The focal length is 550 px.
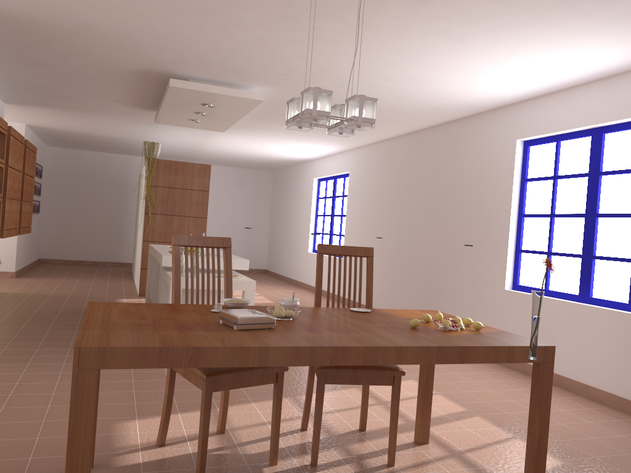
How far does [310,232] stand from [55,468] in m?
8.30

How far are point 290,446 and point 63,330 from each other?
3299mm

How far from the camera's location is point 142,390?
3595mm

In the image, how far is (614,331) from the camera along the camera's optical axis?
4.05 m

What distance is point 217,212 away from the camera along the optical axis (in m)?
12.9

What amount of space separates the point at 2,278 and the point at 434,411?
7.75m

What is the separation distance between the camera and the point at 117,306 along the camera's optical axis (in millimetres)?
2377

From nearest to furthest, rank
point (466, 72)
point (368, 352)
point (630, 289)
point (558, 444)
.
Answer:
1. point (368, 352)
2. point (558, 444)
3. point (630, 289)
4. point (466, 72)

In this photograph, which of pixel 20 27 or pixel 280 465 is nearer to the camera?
pixel 280 465

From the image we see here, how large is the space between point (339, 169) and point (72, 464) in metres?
8.04

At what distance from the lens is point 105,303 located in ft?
7.99

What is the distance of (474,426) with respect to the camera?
3.38 metres

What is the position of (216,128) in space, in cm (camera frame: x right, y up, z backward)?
(-128, 140, -707)

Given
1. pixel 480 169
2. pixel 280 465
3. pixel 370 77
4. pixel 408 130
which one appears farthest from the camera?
pixel 408 130

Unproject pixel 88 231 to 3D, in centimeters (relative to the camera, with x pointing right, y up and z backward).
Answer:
(-498, 10, -1198)

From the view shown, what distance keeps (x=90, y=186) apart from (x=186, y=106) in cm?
707

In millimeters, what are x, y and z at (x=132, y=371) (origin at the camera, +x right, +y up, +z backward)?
(-1350, -992, -4024)

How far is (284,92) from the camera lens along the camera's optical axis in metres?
5.48

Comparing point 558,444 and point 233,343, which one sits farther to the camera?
point 558,444

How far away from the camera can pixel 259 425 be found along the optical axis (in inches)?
123

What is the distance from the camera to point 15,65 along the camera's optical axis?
5.25 metres

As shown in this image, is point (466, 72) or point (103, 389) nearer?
point (103, 389)

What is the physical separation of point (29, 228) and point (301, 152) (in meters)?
4.47
